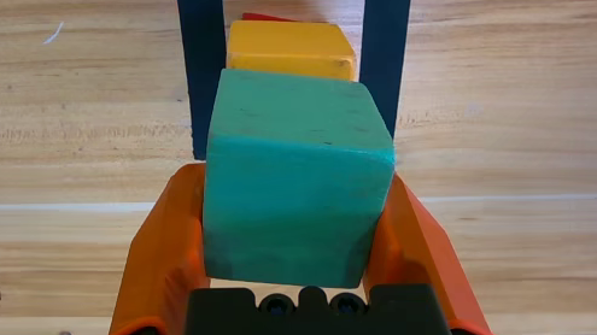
Measured across, the small teal-green cube @ (293,176) comes to 4.1 cm.
The camera sees the small teal-green cube @ (293,176) at a depth of 10.6 cm.
